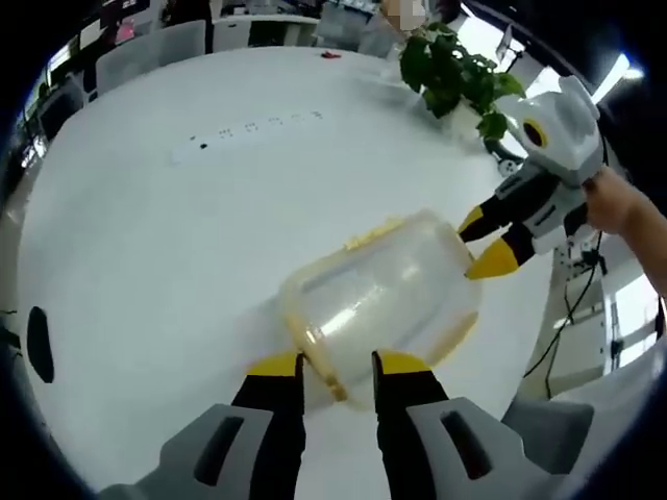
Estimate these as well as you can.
Query: Give me the range from the camera to pixel x=299, y=224.
Result: About 23.9 cm
Query: Give a pixel on the white power strip, and its distance along the optical axis in cm.
Result: x=250, y=131, 28.3 cm
Query: Locate a white table and estimate the distance from the camera (cm).
Result: x=157, y=271, 16.6 cm
Query: Does pixel x=152, y=299 lie farther from the camera than pixel x=485, y=165?
Result: Nope
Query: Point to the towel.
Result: No towel in view, so I can't say.
